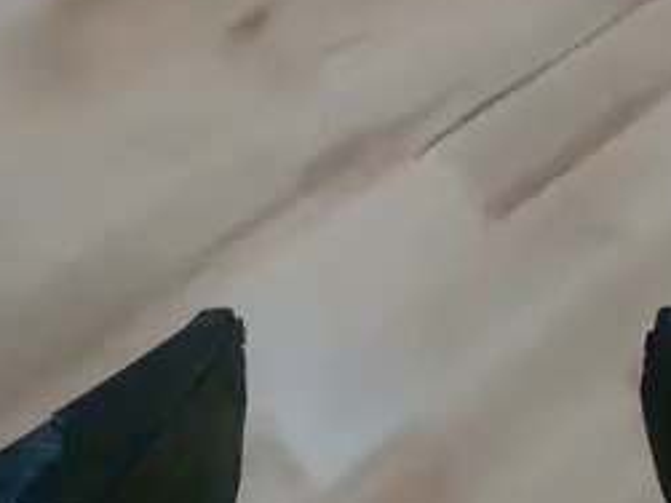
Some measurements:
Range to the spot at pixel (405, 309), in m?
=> 0.360 m.
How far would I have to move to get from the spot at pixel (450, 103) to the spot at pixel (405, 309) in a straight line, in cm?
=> 9.3 cm.
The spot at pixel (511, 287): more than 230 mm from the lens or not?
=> Yes.
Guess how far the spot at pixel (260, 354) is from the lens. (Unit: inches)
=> 13.5 in.
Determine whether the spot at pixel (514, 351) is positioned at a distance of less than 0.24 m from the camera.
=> No.
